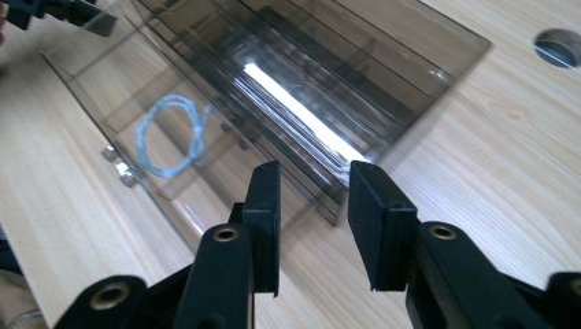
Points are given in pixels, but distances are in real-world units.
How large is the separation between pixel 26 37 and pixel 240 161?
0.323m

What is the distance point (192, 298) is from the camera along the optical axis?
5.1cm

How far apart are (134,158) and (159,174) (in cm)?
3.3

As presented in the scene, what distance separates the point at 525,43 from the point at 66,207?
0.483 metres

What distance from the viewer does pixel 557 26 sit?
1.024 ft

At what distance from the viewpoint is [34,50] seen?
1.153 feet

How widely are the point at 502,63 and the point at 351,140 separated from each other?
179 mm

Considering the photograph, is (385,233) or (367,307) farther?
(367,307)

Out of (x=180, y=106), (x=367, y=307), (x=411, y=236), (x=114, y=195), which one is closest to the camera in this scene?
(x=411, y=236)

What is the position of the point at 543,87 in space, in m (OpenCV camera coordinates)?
(0.244, -0.074, 0.285)

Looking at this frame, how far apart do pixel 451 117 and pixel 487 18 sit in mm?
138

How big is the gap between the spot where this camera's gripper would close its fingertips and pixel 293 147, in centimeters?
16.6

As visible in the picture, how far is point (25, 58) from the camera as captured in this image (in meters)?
0.347

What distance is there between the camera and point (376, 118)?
0.923 feet

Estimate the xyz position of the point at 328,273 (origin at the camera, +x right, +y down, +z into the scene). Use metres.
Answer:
(0.030, 0.087, 0.237)

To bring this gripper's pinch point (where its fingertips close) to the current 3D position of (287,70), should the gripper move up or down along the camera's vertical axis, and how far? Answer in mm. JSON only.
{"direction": "up", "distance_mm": 103}

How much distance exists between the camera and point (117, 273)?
248 mm

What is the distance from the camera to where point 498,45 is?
0.308 metres

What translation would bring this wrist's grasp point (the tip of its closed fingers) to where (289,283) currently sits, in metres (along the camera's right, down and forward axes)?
(-0.009, 0.088, 0.124)

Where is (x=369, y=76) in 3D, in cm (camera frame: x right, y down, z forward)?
(7.9, -8.8, 29.7)

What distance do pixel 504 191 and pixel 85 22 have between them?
41.4cm

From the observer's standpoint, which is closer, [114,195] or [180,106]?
[114,195]

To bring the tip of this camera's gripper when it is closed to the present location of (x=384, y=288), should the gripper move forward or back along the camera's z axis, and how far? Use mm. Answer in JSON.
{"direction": "back", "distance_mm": 34}

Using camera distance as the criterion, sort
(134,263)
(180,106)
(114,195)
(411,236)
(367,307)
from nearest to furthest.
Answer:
(411,236) < (367,307) < (134,263) < (114,195) < (180,106)

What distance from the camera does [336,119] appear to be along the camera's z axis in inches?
11.19

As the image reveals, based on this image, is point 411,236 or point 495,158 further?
point 495,158

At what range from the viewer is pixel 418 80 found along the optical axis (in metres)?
0.292
